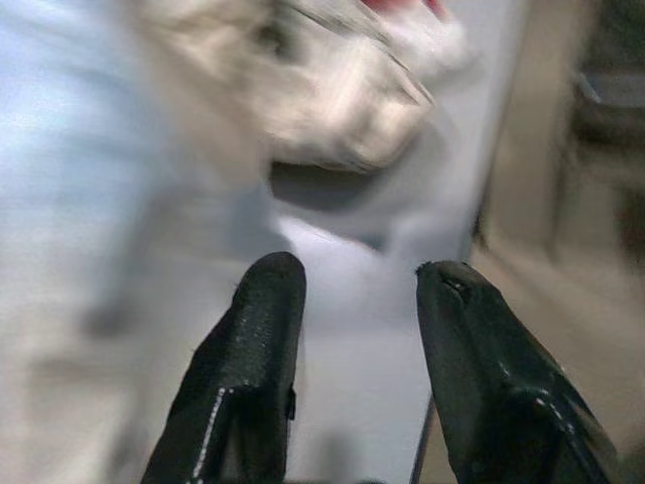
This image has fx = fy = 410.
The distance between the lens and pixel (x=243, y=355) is 6 cm.
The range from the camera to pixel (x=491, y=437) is 6 cm.
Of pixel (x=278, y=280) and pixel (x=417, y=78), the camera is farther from pixel (x=417, y=78).
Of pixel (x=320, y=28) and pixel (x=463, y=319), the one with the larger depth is pixel (x=320, y=28).
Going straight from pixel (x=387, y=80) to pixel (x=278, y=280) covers 25 cm.
